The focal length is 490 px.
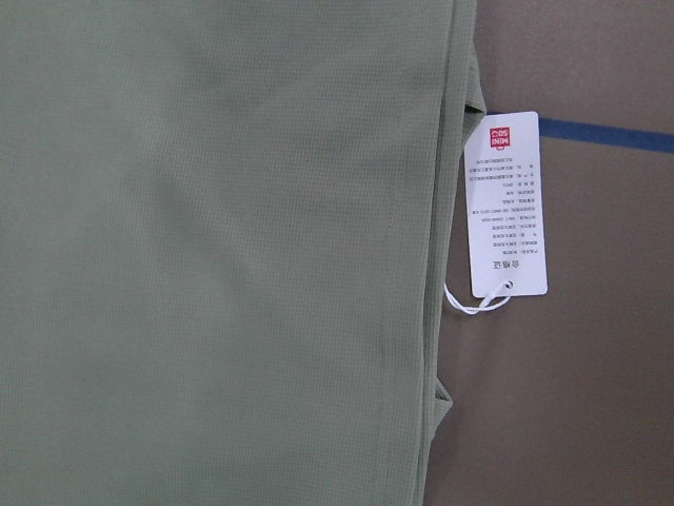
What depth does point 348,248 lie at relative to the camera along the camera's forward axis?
271 millimetres

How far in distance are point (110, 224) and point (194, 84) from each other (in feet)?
0.314

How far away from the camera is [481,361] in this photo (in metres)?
0.273

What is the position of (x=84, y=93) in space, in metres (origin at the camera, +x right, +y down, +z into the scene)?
(-0.150, -0.094, 0.288)

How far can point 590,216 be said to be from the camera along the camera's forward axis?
0.266 meters

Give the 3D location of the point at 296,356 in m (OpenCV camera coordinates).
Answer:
(-0.024, 0.060, 0.276)

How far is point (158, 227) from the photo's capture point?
286mm

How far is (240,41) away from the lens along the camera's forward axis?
0.916 ft

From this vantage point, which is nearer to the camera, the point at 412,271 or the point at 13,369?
the point at 412,271

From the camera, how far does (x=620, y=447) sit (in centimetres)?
26.6

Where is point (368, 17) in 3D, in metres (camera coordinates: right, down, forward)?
(0.016, -0.129, 0.269)

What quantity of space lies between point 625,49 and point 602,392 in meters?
0.187

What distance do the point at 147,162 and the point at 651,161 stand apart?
0.282 m

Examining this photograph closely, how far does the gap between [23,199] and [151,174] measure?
3.20 inches

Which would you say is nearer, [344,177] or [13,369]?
[344,177]

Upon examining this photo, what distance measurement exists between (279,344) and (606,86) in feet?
0.751

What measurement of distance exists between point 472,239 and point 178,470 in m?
0.218

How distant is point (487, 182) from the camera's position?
10.69 inches

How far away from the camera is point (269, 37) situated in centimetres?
27.7

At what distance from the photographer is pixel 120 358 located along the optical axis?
289mm

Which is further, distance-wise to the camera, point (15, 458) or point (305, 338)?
point (15, 458)
